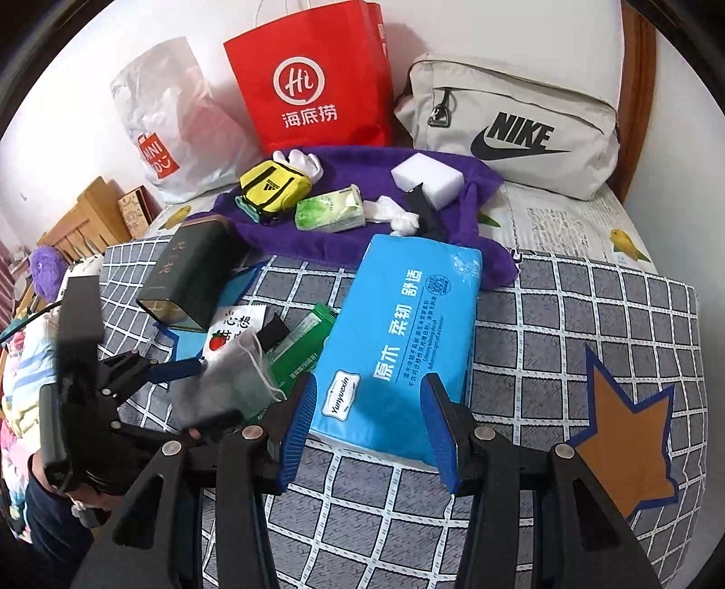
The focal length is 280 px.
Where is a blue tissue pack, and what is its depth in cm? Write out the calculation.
Location: (403, 324)
Endpoints: (332, 328), (467, 362)
Size in pixels = √((467 − 332)² + (362 − 328)²) = 139 px
Real size ≈ 8.5 cm
Depth = focal length × real size ÷ size in pixels = 280 × 8.5 ÷ 139 = 17.1 cm
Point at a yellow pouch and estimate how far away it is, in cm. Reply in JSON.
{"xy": [273, 187], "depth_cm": 33.6}
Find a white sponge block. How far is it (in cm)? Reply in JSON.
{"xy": [442, 181], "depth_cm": 28.3}
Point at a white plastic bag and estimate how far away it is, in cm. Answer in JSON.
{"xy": [195, 150], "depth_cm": 34.7}
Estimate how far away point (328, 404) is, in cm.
14.5
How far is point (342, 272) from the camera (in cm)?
27.3
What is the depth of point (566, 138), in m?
0.26
